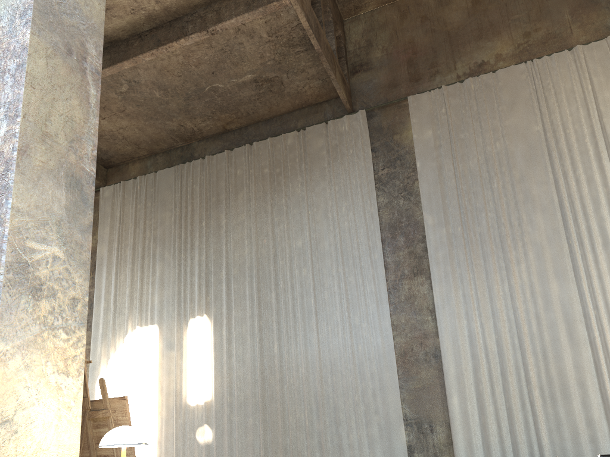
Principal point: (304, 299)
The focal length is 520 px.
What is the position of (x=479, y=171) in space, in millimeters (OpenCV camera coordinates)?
(3563, -2614, 10668)

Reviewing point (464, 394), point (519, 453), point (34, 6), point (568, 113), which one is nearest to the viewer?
point (34, 6)

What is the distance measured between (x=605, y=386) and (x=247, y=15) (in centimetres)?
906

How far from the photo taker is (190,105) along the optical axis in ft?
41.3

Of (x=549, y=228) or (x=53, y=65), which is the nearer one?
(x=53, y=65)

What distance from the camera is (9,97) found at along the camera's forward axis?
3.07 meters

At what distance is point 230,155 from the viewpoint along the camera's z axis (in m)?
13.2

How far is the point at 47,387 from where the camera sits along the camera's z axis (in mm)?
2862

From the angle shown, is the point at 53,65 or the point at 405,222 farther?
the point at 405,222

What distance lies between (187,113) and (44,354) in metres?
11.2

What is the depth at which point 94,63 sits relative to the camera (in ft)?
12.1

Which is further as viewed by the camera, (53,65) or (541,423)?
(541,423)

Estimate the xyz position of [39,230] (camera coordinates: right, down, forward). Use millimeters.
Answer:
(-1517, -392, 2987)

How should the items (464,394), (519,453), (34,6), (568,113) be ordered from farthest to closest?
(568,113)
(464,394)
(519,453)
(34,6)

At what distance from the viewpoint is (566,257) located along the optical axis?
9672 mm

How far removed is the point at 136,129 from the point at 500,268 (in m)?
9.43

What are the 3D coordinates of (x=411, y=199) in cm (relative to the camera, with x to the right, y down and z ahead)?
(230, -216, 1128)

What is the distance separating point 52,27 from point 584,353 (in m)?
9.13

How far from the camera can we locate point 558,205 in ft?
32.7

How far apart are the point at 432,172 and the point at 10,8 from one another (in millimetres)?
9041

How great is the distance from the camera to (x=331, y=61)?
436 inches

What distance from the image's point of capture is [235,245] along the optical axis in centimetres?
1244

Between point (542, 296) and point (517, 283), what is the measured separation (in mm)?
503
